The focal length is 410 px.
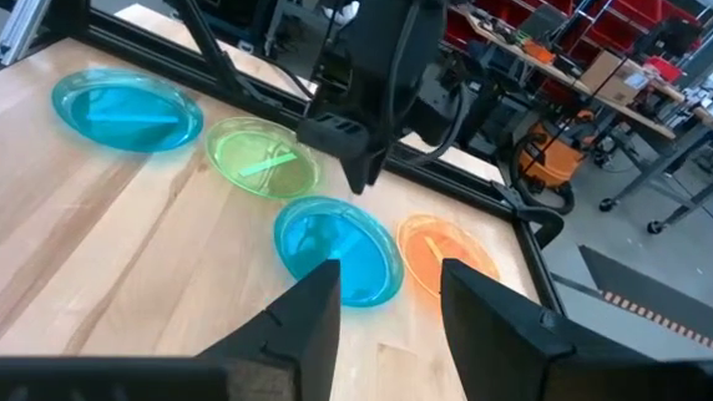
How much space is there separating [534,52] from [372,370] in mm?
2923

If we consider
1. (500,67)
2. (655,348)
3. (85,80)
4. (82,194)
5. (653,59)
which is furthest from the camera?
(653,59)

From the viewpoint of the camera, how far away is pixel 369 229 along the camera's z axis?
0.504 m

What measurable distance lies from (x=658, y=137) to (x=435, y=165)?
325.4cm

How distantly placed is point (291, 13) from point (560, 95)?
214.9 cm

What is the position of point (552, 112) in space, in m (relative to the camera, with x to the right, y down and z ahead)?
(1.421, -0.636, 2.955)

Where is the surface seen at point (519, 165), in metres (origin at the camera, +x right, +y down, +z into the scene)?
(1.158, -0.252, 2.906)

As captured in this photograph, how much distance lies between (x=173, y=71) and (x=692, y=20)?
15.443ft

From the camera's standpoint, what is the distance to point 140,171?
16.30 inches

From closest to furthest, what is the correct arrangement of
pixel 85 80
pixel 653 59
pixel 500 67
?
pixel 85 80 < pixel 500 67 < pixel 653 59

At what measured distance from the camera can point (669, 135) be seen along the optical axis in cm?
296.0

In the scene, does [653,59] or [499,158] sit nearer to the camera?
[499,158]

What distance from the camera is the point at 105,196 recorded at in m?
0.374

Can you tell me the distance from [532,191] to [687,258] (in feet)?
5.233

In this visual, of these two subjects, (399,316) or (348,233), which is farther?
(348,233)

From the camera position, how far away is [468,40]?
3.543 meters

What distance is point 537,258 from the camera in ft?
2.028

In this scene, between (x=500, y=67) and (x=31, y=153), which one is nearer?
(x=31, y=153)

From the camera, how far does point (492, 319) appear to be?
0.246 ft

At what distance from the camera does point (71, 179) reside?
0.370 metres

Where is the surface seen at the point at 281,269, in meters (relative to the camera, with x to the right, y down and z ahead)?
(-0.076, 0.069, 0.404)

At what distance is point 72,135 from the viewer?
0.410m

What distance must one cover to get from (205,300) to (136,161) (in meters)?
0.180
